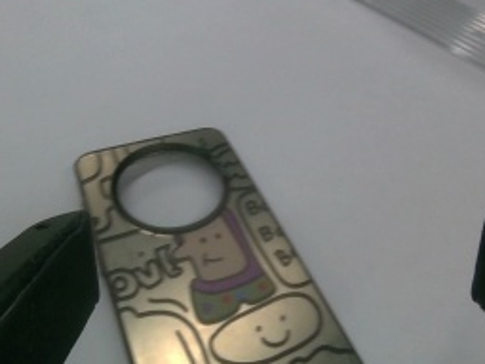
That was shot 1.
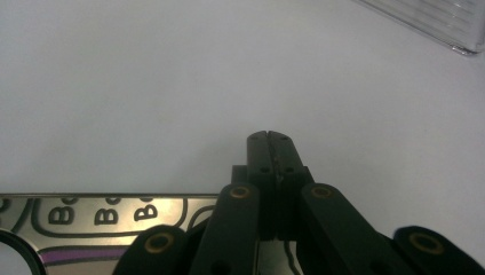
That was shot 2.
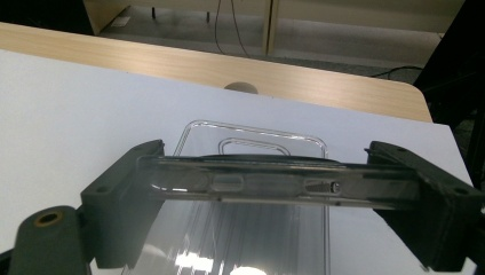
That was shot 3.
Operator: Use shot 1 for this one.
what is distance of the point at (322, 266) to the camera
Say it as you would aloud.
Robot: Nineteen centimetres.
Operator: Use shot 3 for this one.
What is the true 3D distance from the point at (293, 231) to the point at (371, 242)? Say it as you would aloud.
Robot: Six centimetres.
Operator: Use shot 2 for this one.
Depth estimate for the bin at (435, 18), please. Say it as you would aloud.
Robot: Sixteen centimetres.
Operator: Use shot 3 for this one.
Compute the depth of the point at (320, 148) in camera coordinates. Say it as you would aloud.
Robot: Twenty-six centimetres.
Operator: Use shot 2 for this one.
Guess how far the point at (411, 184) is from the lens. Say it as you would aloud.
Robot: Twelve centimetres.
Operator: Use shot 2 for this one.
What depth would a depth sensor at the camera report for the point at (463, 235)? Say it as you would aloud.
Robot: Twelve centimetres.
